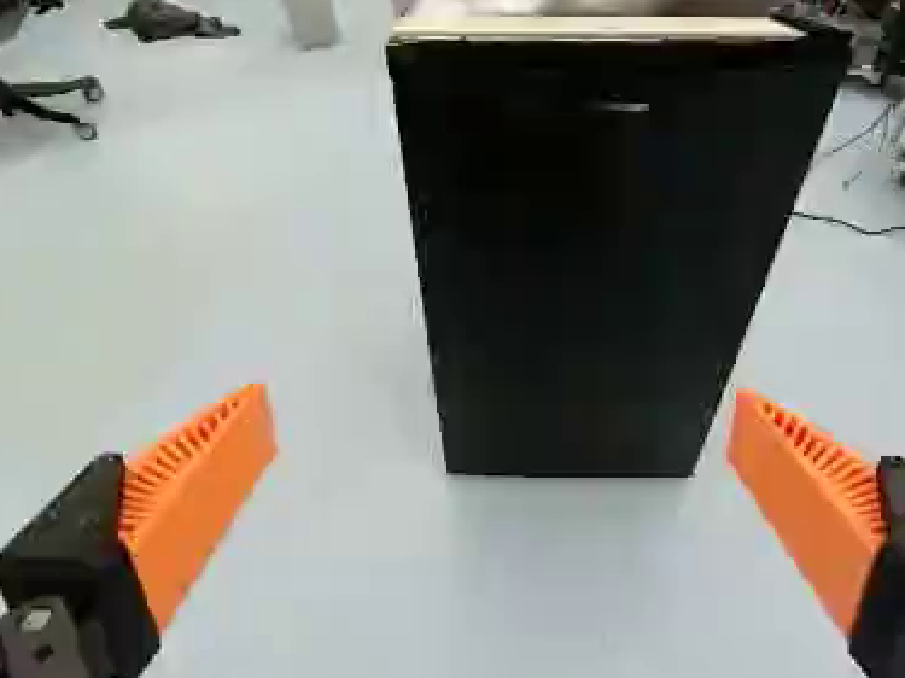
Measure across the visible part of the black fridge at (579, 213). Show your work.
Actual size ≈ 44.7 cm
Opposite edges: (411, 213), (790, 213)
Apparent size = 790 − 411 = 379 px
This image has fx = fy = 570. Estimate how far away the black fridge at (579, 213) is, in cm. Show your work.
Distance = focal length × actual size ÷ apparent size = 570 × 44.7 ÷ 379 = 67.2 cm
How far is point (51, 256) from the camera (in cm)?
154.4
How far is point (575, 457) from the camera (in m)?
1.003
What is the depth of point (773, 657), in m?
0.832
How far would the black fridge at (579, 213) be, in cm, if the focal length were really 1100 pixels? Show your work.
Distance = focal length × actual size ÷ apparent size = 1100 × 44.7 ÷ 379 = 129.7 cm
